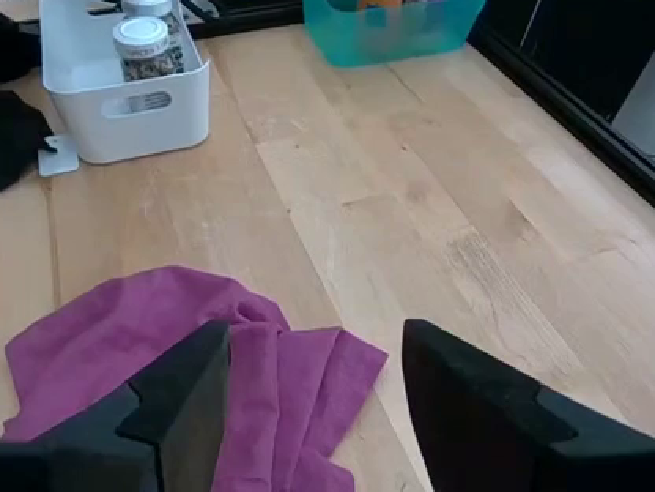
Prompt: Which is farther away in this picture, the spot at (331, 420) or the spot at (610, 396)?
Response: The spot at (610, 396).

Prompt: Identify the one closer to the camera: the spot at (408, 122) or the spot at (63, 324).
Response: The spot at (63, 324).

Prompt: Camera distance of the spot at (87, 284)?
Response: 36.4 centimeters.

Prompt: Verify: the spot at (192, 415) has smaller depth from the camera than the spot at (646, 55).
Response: Yes.

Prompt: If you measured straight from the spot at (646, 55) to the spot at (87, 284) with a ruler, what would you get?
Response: 208.9 centimeters.

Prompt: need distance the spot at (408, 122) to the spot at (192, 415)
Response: 48.8 centimeters.

